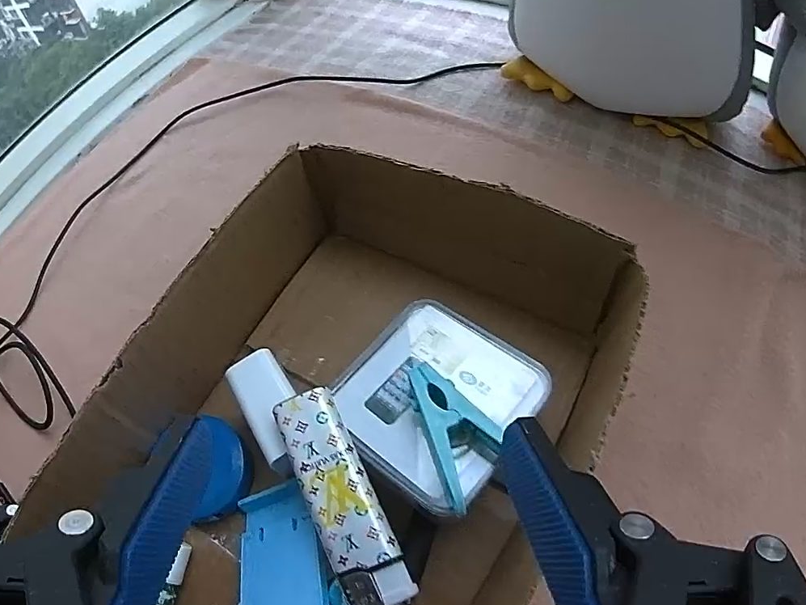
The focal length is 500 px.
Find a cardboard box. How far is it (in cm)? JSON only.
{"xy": [336, 239], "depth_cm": 26.9}
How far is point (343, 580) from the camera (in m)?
0.143
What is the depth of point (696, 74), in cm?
23.3
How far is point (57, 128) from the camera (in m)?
0.392
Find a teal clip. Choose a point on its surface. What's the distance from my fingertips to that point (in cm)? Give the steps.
Where the fingertips would meet: at (359, 430), depth ≈ 12.9 cm
Teal clip: at (453, 422), depth ≈ 16.1 cm
Forward = object depth - fingertip depth = 16.1 - 12.9 = 3.2 cm
Right of the fingertips ≈ 3.2 cm
Down from the fingertips ≈ 0.7 cm
Distance = √(forward² + right² + down²) = √(3.2² + 3.2² + 0.7²) = 4.6 cm
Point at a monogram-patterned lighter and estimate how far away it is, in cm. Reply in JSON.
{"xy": [363, 550], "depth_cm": 14.6}
